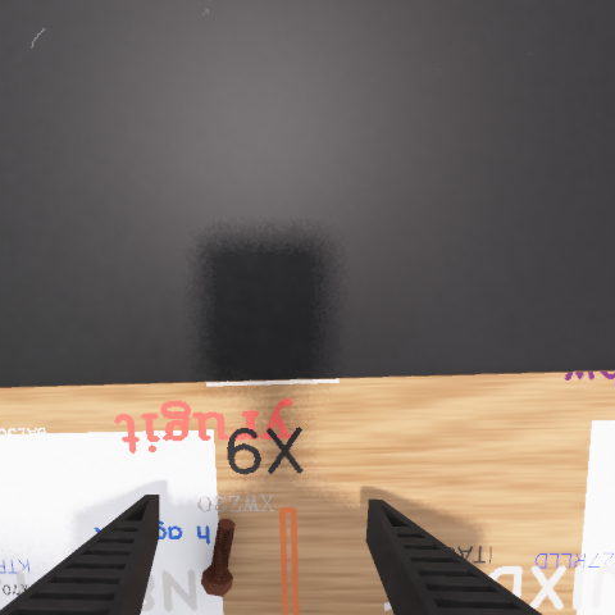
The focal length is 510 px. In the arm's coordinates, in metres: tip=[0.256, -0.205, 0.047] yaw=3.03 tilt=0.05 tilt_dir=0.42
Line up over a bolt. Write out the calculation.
Bolt: pixel (219, 563)
Going straight down, the gripper lands at: (262, 492)
Offset right in the image ≈ -0.014 m
Offset up in the image ≈ -0.023 m
Image right, in the arm's axes = (cos(yaw), sin(yaw)) = (cos(3.03), sin(3.03)) = (-0.994, 0.111)
Image up, in the arm's axes = (-sin(yaw), cos(yaw)) = (-0.111, -0.994)
Move = offset right × image right + offset up × image up = -0.014 × (-0.994, 0.111) + (-0.023) × (-0.111, -0.994) = (0.016, 0.021) m
Target = tip + move = (0.256, -0.205) + (0.016, 0.021) = (0.272, -0.184) m
Length of the move = √(0.016² + 0.021²) = 0.026 m
Lined up already (within 0.02 m)? 0.026 ≥ 0.02, so no
